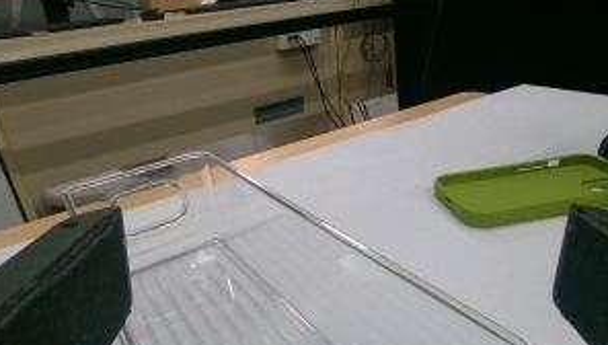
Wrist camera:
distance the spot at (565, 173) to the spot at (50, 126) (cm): 134.4
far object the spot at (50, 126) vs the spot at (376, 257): spot at (50, 126)
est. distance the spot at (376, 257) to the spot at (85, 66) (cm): 102.8
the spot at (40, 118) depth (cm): 128.1
